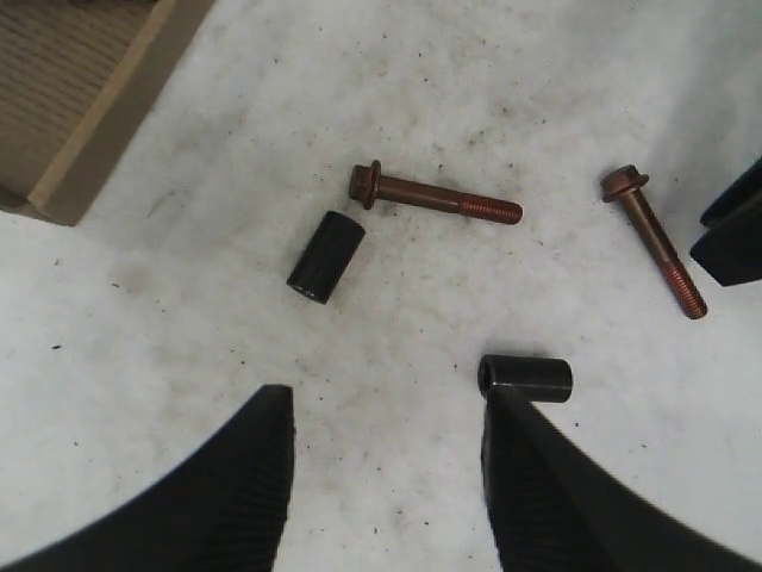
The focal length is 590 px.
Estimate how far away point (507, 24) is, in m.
0.262
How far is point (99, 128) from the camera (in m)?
0.198
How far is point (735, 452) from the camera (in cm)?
26.0
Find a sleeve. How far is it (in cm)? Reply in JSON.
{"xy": [325, 256], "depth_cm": 22.3}
